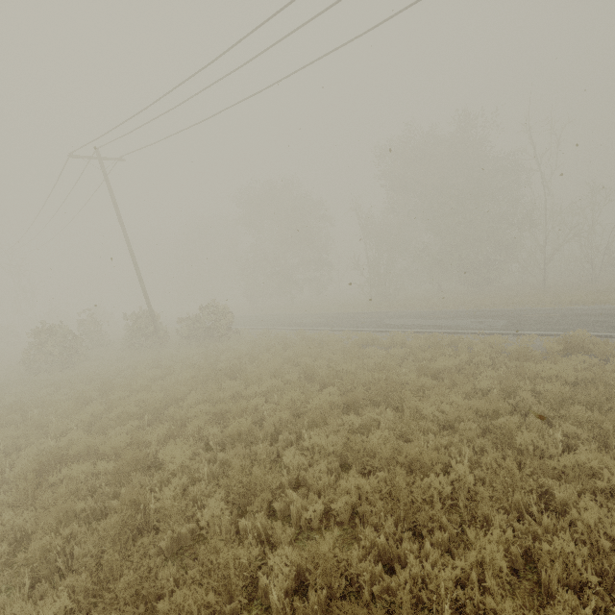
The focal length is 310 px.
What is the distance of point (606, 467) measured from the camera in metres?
4.48

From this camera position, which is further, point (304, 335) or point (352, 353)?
point (304, 335)

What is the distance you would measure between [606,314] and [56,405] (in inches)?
889

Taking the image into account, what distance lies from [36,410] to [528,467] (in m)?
13.6

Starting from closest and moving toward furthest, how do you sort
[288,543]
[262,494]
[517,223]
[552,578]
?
[552,578]
[288,543]
[262,494]
[517,223]

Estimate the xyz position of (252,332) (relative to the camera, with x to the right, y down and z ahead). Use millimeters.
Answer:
(-4124, 1829, 22953)

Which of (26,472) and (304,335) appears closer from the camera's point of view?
(26,472)

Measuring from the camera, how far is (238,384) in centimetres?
1070

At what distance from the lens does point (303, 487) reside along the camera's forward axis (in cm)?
554

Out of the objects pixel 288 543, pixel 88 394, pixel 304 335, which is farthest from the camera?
pixel 304 335

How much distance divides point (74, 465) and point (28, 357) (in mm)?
14078

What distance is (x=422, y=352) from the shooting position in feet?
37.3

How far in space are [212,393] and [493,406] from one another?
7419 millimetres

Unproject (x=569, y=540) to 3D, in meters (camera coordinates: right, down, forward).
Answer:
(2.96, 2.63, 3.47)

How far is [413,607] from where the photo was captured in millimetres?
3236

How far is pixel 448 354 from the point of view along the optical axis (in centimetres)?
1121

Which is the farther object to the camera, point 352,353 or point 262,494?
point 352,353

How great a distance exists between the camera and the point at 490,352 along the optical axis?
35.5 ft

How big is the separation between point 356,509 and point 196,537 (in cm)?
247

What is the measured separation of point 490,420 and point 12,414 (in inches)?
529

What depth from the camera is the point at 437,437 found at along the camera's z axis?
5.86m

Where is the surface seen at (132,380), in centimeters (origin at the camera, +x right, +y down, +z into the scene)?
(-719, 298, 1261)
